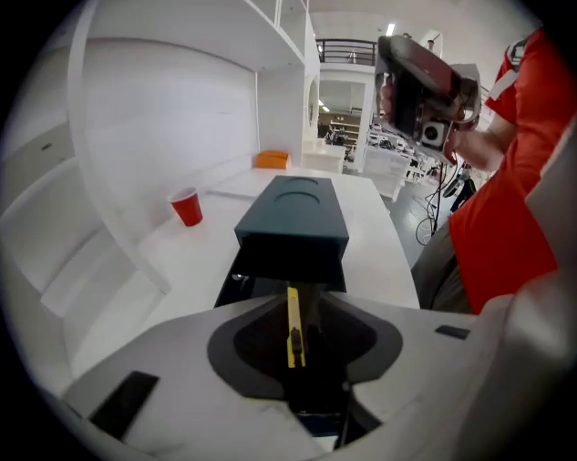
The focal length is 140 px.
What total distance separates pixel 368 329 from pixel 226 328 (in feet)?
0.228

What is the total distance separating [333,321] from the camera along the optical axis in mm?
75

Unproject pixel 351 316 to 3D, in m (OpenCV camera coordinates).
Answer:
(0.033, 0.045, 0.061)

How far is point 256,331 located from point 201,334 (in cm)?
2.9

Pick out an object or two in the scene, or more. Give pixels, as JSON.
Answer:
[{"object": "red cup", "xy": [186, 206]}, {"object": "yellow utility knife", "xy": [293, 326]}]

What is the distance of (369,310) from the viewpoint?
0.062 m

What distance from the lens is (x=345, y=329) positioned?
65 millimetres

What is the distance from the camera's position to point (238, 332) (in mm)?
57

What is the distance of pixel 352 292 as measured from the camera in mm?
176

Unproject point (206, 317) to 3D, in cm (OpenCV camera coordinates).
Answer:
(-4.9, 5.2, 6.7)

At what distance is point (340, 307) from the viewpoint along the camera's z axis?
0.233 ft

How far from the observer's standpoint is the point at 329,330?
0.256ft

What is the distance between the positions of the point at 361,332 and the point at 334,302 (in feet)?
0.086

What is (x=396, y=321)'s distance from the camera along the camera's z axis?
0.047 m
